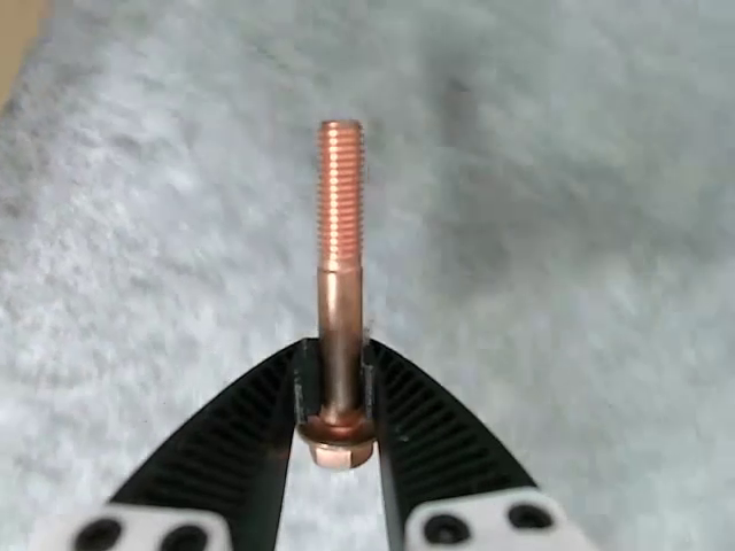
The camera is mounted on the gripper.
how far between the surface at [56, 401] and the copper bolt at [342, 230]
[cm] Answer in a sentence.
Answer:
They're about 14.6 centimeters apart.
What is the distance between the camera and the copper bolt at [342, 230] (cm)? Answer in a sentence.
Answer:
Its depth is about 11.6 centimeters.
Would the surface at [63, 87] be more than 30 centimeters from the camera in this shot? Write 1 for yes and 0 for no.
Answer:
0
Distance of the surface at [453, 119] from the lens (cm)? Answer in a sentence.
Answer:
The depth is 14.9 centimeters.
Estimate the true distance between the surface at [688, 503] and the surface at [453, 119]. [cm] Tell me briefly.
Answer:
Straight line: 18.8 centimeters.
